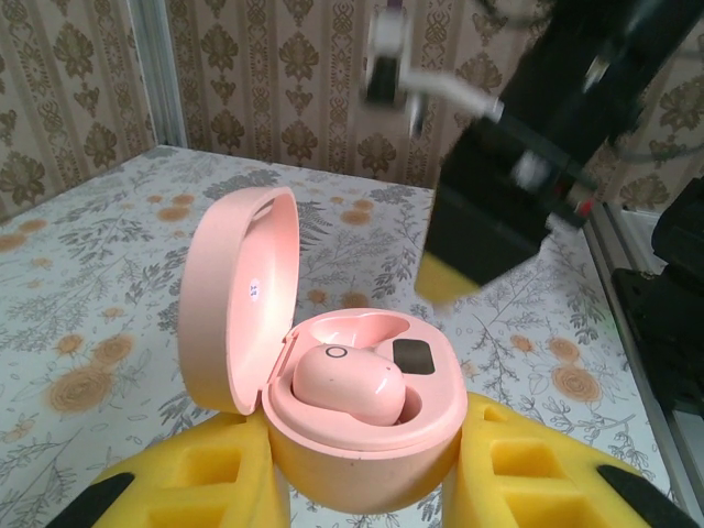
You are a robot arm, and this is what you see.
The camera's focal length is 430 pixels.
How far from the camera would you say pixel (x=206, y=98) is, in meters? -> Pixel (x=206, y=98) sits about 0.765 m away.
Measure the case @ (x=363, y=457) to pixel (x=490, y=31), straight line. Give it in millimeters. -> 657 mm or so.
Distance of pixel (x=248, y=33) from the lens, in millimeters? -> Close to 683 mm.
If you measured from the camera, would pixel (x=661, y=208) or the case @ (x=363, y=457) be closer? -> The case @ (x=363, y=457) is the nearer one.
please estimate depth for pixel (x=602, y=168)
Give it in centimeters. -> Estimated at 64.5 cm.
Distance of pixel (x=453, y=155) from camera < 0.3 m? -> yes
